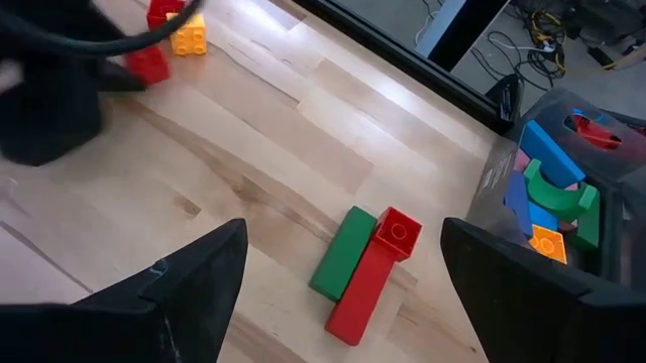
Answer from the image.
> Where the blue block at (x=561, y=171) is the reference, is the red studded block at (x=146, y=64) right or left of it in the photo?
left
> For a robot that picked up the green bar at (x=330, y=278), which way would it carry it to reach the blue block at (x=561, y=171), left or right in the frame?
right
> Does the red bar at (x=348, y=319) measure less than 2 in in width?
yes
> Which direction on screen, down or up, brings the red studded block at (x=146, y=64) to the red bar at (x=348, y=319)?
down
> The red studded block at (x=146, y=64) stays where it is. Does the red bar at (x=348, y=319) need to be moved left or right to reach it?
left
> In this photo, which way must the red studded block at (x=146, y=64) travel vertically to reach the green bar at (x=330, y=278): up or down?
down
